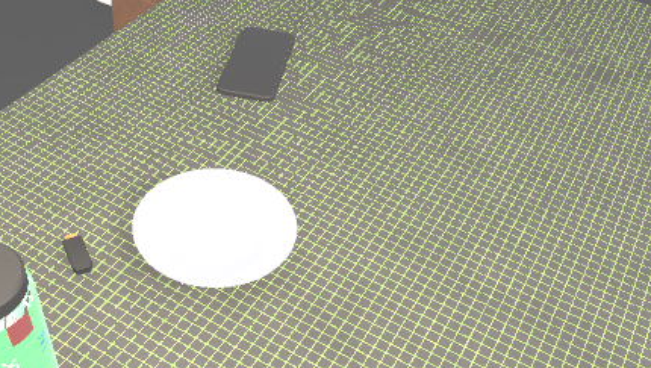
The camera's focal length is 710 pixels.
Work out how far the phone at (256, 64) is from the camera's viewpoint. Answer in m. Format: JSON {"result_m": 0.871}
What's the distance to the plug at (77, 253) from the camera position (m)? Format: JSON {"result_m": 0.618}
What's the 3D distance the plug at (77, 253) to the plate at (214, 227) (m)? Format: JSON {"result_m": 0.130}
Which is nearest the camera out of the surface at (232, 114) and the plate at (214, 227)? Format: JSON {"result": "plate at (214, 227)"}
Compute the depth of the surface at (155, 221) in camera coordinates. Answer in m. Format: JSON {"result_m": 0.657}
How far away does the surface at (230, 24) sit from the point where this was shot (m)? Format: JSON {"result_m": 0.946}
